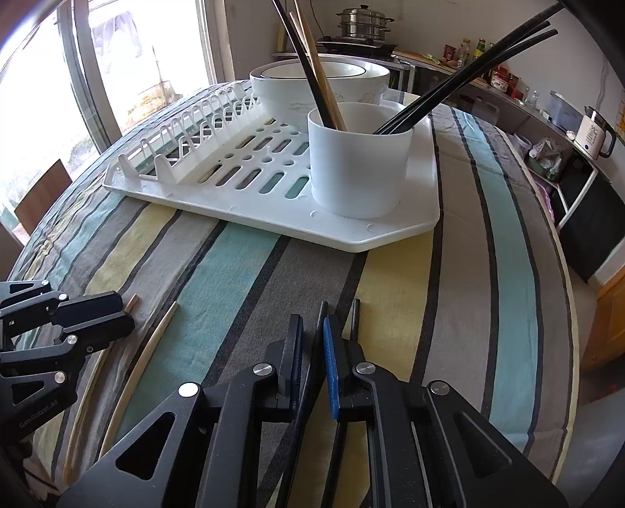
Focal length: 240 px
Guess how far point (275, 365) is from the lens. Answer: 83 mm.
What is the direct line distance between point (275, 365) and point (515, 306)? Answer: 167 mm.
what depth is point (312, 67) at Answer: 127 mm.
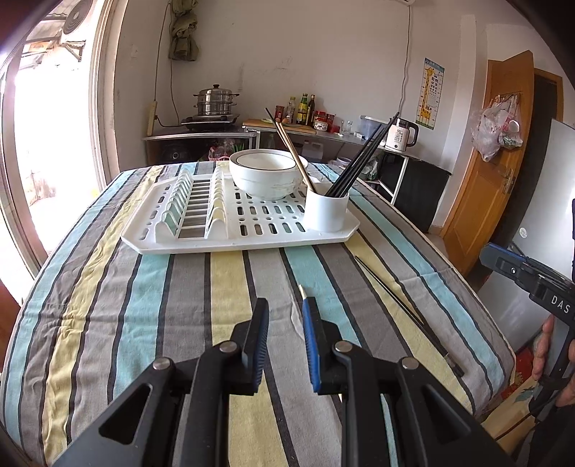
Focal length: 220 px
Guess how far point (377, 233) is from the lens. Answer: 389 mm.
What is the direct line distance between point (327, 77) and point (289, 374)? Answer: 1811 mm.
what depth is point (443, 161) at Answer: 1611 mm.
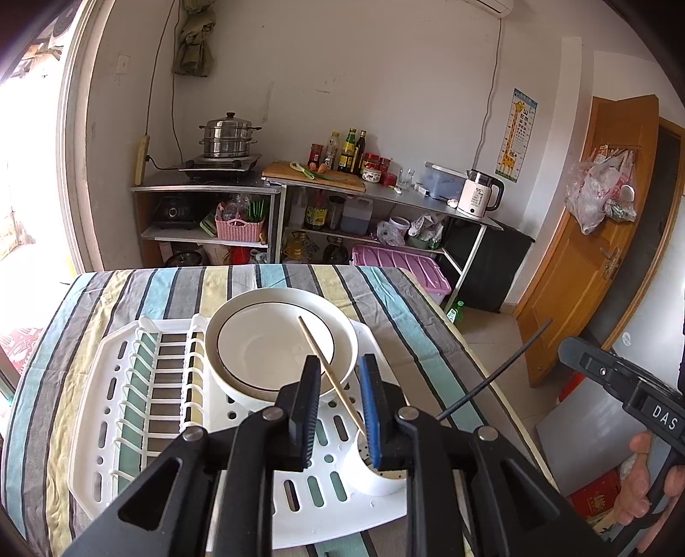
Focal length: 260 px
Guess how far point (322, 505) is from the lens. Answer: 182 mm.
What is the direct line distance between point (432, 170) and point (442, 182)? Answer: 90 mm.
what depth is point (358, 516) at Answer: 173 mm.
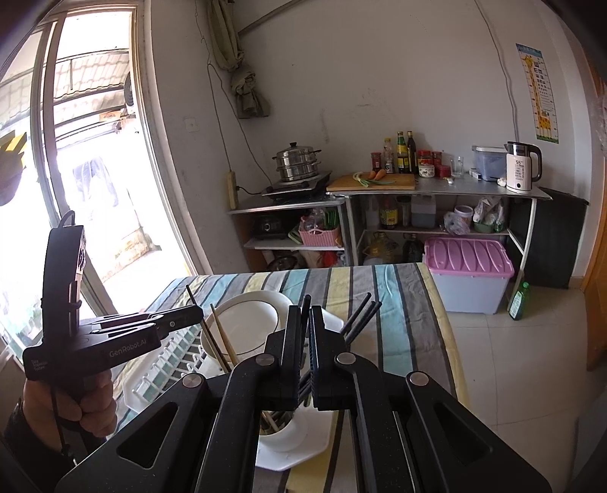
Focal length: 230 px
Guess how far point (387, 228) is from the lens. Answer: 1376 mm.
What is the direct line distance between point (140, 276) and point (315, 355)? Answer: 3305 mm.
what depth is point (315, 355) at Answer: 82 mm.
